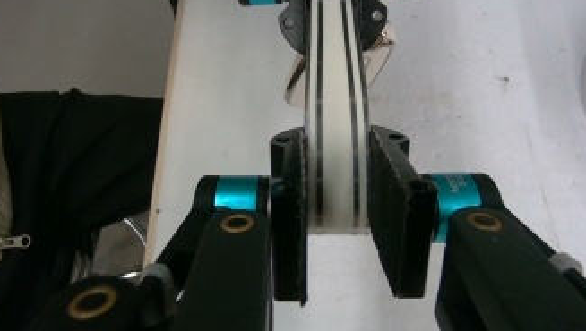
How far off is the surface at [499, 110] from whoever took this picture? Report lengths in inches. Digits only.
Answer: 11
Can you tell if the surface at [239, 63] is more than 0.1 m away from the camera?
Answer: yes
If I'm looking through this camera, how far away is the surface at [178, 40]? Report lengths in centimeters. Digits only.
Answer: 32
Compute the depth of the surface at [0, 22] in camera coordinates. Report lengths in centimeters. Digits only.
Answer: 118
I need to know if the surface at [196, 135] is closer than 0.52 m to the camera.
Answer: yes
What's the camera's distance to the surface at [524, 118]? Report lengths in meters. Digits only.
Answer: 0.28
